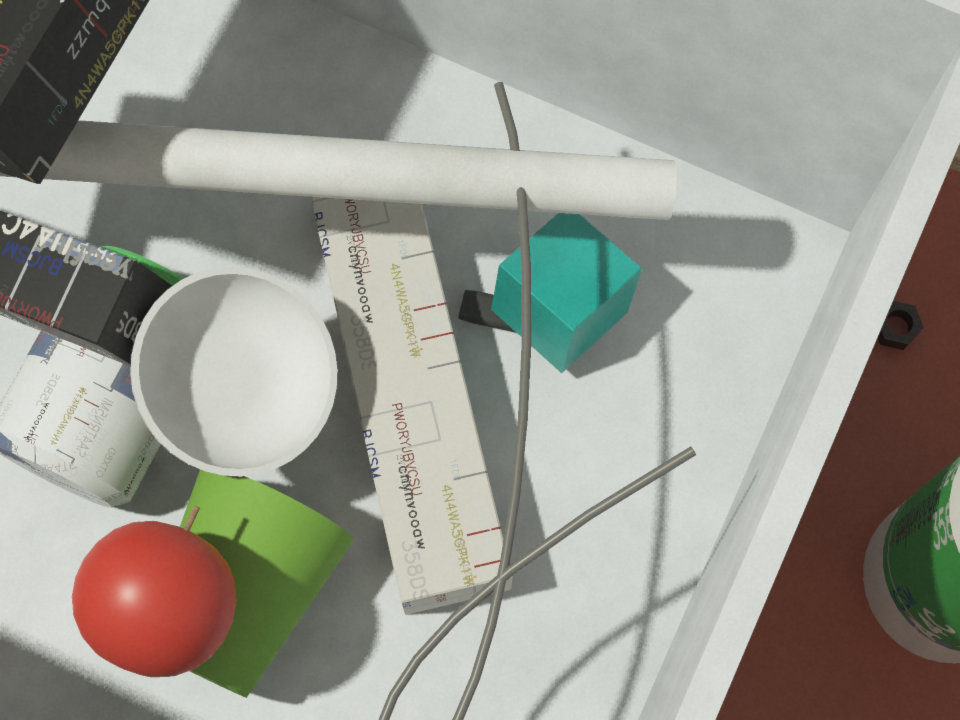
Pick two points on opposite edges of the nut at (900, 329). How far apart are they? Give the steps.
Physical size: about 2.2 cm
Edges: (893, 347), (911, 305)
Size in the image = sqrt((911 - 893)^2 + (347 - 305)^2) = 46 px
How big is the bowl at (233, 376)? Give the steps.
Physical size: about 8.6 cm
Edges: (233, 267), (233, 475)
Size in the image = 475 - 267 = 208 px
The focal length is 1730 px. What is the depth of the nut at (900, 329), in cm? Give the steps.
Distance = focal length * physical size / size in the image = 1730 * 2.2 / 46 = 82.7 cm
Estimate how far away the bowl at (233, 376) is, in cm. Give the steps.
Distance = focal length * physical size / size in the image = 1730 * 8.6 / 208 = 71.5 cm
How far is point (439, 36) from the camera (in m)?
0.828
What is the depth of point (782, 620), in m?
0.776
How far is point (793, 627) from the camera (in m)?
0.775
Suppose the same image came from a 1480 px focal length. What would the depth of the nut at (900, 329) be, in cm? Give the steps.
Distance = focal length * physical size / size in the image = 1480 * 2.2 / 46 = 70.8 cm
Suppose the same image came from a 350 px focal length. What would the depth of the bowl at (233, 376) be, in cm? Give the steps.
Distance = focal length * physical size / size in the image = 350 * 8.6 / 208 = 14.5 cm
